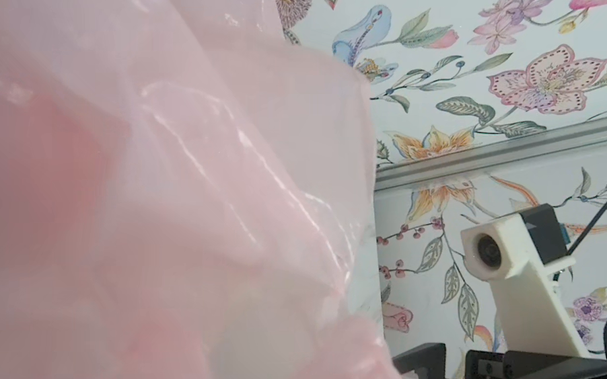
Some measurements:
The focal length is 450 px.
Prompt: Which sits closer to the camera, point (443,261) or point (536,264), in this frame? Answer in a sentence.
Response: Point (443,261) and point (536,264) differ in depth, and the closer of them is point (536,264).

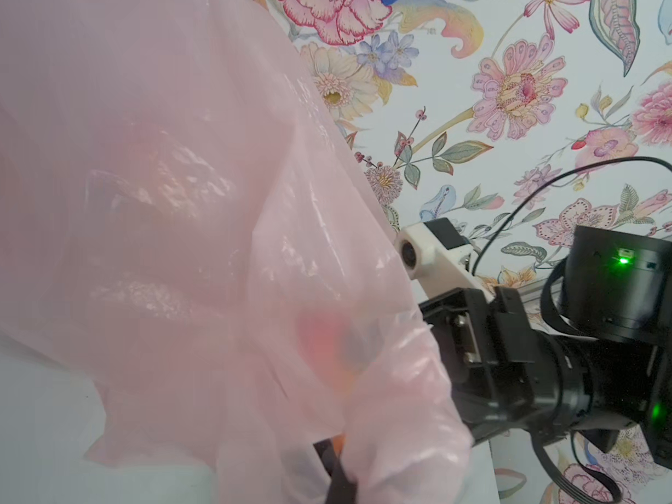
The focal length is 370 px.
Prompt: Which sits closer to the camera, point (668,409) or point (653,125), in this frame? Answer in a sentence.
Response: Point (668,409) and point (653,125) differ in depth, and the closer of them is point (668,409).

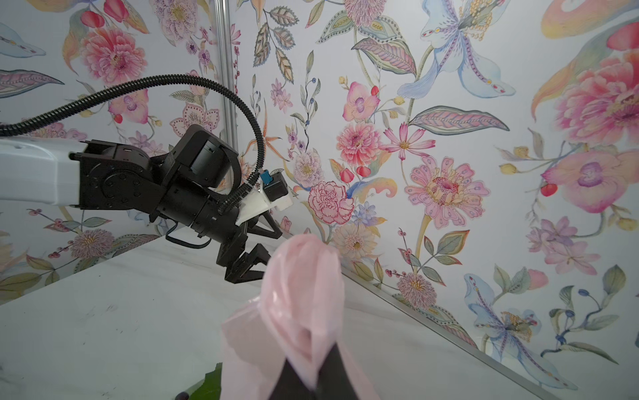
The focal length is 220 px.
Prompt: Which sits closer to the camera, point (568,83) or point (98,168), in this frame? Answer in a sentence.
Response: Point (568,83) and point (98,168) differ in depth, and the closer of them is point (98,168).

